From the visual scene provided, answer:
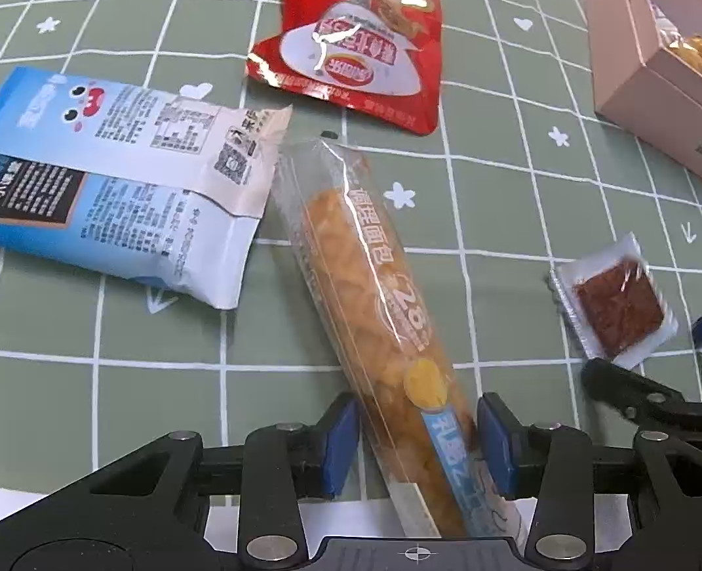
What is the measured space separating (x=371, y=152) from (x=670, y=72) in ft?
0.598

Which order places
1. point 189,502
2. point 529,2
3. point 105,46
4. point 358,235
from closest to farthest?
1. point 189,502
2. point 358,235
3. point 105,46
4. point 529,2

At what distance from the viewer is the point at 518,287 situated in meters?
0.206

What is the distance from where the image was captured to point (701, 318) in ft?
0.704

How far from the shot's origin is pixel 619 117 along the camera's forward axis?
0.260 meters

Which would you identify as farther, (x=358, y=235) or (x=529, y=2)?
(x=529, y=2)

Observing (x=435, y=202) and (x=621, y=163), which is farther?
(x=621, y=163)

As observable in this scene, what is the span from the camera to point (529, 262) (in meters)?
0.212

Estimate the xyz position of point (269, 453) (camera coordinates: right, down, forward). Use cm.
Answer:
(-1.6, 3.2, 9.0)

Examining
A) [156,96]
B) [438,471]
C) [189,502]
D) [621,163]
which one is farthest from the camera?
[621,163]

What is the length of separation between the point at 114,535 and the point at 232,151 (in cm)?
14.7

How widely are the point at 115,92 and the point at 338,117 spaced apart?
101 mm

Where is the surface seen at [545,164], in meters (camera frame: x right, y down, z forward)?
(0.100, -0.064, 0.237)

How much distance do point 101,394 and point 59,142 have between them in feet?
0.316

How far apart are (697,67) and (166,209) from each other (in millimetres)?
363

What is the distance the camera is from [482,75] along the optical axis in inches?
9.81

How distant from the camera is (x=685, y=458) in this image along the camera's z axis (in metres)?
0.073

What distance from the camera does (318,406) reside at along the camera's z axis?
170 millimetres

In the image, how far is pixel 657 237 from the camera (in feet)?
0.792

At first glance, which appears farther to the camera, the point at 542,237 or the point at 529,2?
the point at 529,2

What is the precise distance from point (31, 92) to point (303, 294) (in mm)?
151

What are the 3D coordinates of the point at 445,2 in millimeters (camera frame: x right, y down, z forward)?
(54, -177, 268)

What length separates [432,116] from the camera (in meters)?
0.226
